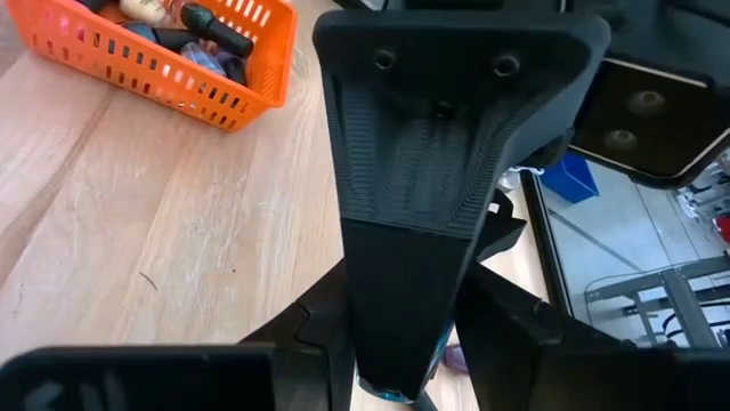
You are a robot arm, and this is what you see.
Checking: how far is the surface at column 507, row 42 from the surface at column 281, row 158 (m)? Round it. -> 0.25
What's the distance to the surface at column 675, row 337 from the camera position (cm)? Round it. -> 243
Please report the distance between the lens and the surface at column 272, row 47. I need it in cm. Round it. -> 29
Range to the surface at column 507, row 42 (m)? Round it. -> 0.06
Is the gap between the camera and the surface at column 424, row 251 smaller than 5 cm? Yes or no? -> no
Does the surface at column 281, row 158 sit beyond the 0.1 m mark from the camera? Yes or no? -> yes
